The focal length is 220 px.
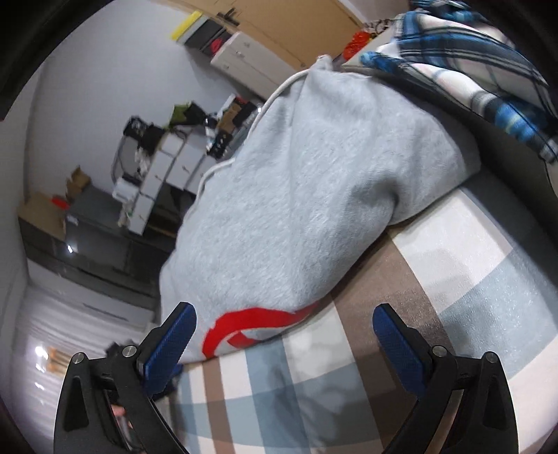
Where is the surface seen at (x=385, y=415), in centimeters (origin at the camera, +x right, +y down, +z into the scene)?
(6.2, 10.6, 9.0)

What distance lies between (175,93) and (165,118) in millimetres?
233

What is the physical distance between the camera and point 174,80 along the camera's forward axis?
117.0cm

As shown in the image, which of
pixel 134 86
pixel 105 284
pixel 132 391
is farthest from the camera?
pixel 105 284

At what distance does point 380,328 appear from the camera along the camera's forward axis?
0.315 ft

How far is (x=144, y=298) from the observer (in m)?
2.16

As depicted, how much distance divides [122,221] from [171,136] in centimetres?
85.6

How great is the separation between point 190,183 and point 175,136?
374 millimetres

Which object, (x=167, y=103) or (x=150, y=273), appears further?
(x=150, y=273)

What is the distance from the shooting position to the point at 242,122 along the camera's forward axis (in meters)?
1.04

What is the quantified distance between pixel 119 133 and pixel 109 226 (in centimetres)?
81.5

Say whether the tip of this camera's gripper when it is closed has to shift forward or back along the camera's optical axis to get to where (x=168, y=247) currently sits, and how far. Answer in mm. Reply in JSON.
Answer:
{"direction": "forward", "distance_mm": 1640}

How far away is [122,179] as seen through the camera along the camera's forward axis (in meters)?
1.23

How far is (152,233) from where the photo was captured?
5.591 ft

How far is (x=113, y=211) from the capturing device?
1520 millimetres

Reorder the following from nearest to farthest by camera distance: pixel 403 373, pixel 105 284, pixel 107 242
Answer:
pixel 403 373 < pixel 107 242 < pixel 105 284

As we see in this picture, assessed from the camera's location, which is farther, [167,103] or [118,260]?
[118,260]

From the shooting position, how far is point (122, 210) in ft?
4.74

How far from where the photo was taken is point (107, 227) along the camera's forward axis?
54.66 inches

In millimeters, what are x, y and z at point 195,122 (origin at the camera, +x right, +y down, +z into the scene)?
(-647, -858, 1281)

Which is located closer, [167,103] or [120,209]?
[167,103]

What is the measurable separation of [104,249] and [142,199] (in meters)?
0.73

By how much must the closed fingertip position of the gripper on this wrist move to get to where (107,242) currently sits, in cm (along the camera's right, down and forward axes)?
(-158.9, -3.4, 131.1)

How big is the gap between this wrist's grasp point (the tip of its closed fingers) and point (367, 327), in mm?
58

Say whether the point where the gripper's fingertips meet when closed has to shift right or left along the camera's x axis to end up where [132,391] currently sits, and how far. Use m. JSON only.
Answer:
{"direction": "left", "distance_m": 0.048}

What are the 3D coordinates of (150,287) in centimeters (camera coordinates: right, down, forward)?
(-156.0, 52.5, 209.5)

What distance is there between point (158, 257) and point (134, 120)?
1.21 m
